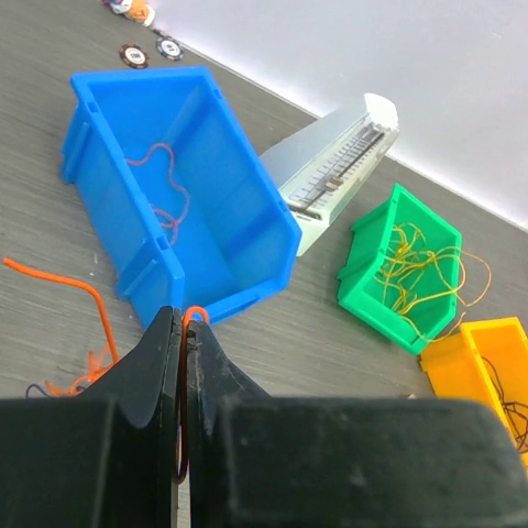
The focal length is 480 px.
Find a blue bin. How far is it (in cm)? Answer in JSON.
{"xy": [223, 266], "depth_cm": 53.1}
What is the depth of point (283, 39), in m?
0.66
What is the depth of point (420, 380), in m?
0.60
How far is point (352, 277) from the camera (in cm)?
57.1
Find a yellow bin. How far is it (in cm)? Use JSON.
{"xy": [480, 365], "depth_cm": 53.9}
